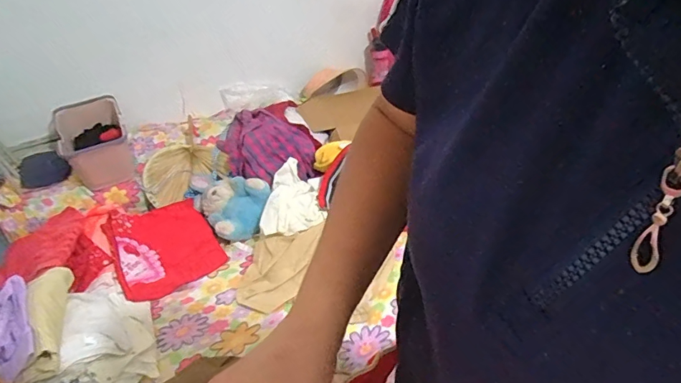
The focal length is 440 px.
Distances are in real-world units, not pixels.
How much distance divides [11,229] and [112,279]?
1.280 feet

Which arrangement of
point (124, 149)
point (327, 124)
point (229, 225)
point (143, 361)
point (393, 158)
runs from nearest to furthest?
1. point (393, 158)
2. point (143, 361)
3. point (229, 225)
4. point (124, 149)
5. point (327, 124)

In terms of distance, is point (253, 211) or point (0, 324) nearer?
point (0, 324)

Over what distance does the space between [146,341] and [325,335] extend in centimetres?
93.3

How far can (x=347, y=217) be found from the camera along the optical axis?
327 millimetres

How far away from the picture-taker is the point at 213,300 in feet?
3.812

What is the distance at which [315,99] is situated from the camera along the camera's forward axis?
1.748 metres

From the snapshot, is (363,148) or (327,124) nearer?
(363,148)

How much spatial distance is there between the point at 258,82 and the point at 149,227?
0.707 meters

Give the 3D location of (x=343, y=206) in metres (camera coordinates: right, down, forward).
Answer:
(0.002, 0.011, 0.337)

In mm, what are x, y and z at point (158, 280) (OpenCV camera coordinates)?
(-492, 240, 1204)

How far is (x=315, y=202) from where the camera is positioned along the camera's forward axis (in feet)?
4.178

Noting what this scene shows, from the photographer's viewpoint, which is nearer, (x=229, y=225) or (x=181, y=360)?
(x=181, y=360)

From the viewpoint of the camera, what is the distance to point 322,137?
59.18 inches

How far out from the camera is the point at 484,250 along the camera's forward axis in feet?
0.863

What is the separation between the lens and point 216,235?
1.297m

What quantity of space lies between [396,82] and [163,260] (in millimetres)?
1137

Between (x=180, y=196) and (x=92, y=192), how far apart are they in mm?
259

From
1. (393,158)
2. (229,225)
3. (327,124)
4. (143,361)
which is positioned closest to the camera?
(393,158)

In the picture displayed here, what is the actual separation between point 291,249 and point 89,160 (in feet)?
2.219

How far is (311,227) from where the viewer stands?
1221 mm

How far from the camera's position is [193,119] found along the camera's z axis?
1640 mm

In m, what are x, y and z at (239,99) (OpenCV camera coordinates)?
(-0.392, -0.356, 1.719)
